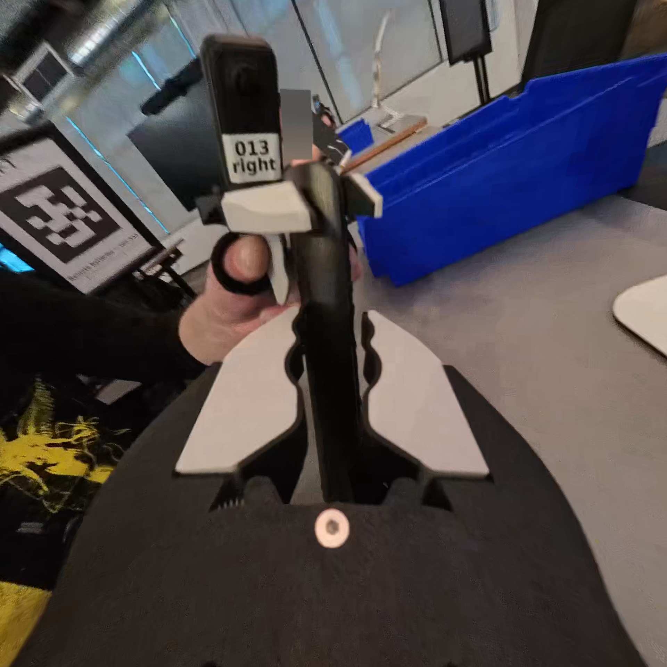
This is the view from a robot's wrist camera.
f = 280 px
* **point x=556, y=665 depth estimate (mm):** 37
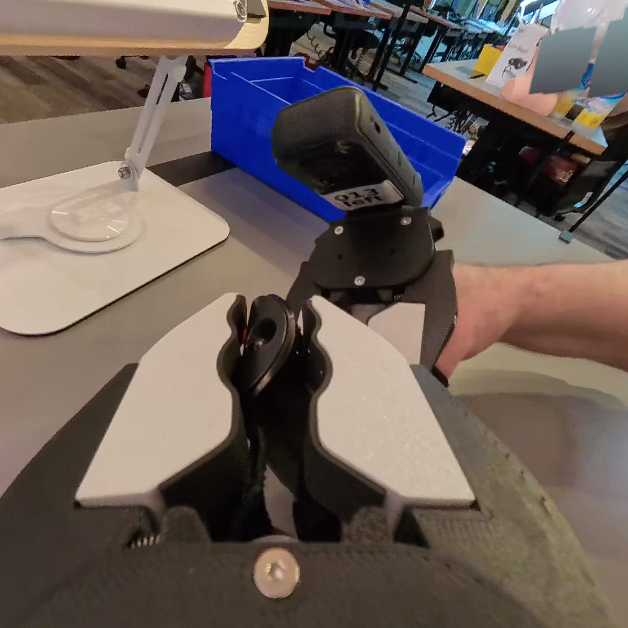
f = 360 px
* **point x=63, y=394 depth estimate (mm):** 207
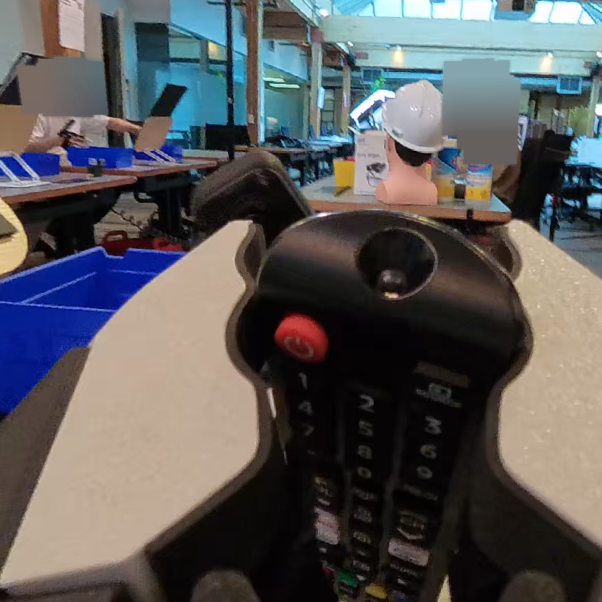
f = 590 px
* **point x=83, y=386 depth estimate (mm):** 88
